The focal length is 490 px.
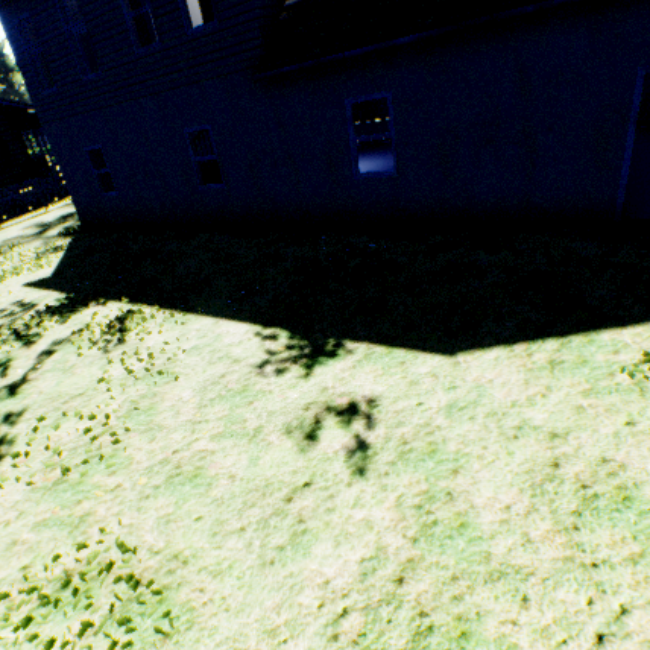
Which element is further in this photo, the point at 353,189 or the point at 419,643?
the point at 353,189

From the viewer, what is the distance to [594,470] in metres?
4.28

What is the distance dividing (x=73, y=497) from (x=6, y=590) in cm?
108

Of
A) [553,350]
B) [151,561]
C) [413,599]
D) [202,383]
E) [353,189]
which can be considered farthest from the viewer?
[353,189]

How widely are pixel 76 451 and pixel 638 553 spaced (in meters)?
5.47

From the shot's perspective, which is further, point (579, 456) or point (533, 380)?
point (533, 380)

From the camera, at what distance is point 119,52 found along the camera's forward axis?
13.3 m

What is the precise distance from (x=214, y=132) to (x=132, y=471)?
10.2 m

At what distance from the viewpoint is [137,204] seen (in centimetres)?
1578

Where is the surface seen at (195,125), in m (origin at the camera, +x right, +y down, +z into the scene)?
(-3.50, -5.20, 13.03)

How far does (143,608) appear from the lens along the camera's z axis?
11.4 ft

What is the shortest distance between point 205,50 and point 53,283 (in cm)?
671

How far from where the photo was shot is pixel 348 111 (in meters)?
10.7

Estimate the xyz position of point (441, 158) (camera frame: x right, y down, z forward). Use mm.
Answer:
(2166, -3168, 10213)

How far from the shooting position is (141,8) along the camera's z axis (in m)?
12.2

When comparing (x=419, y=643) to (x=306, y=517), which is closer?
(x=419, y=643)

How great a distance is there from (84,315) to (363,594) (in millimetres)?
8217

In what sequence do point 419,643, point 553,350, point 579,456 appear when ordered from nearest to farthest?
1. point 419,643
2. point 579,456
3. point 553,350

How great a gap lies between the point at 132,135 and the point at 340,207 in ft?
23.6

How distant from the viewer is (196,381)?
21.2 ft

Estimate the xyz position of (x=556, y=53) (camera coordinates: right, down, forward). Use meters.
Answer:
(3.52, -4.17, 8.61)

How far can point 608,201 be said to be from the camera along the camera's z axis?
913 cm

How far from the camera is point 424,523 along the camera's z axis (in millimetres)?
3962
